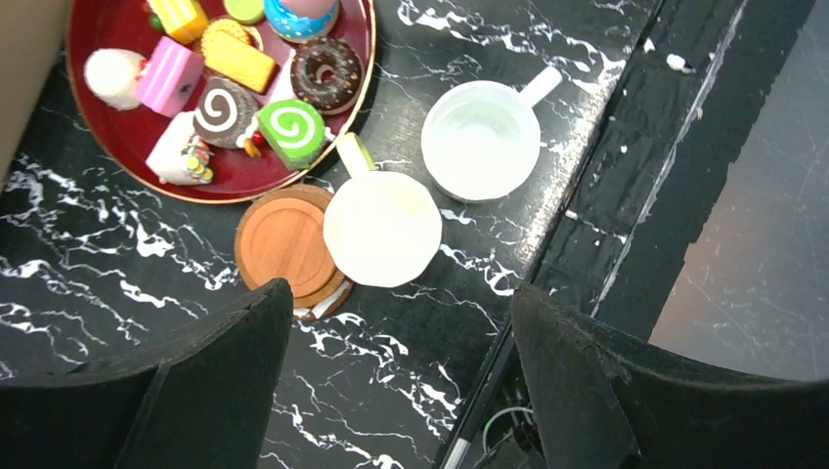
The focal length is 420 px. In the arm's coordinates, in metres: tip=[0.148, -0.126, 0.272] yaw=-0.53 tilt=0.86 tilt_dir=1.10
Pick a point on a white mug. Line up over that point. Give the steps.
White mug: at (381, 224)
Going straight down, the gripper lands at: (415, 261)
Offset right in the image ≈ -0.024 m
Offset up in the image ≈ 0.025 m
Image right, in the arm's axes = (cos(yaw), sin(yaw)) = (cos(-0.53), sin(-0.53)) = (0.863, -0.506)
Image up, in the arm's axes = (-sin(yaw), cos(yaw)) = (0.506, 0.863)
Move = offset right × image right + offset up × image up = -0.024 × (0.863, -0.506) + 0.025 × (0.506, 0.863) = (-0.008, 0.034) m
Goal = tip + move = (0.148, -0.126) + (-0.008, 0.034) = (0.140, -0.092) m
Length of the move = √((-0.008)² + 0.034²) = 0.035 m
Lined up before the move (within 0.02 m)? 0.035 ≥ 0.02, so no
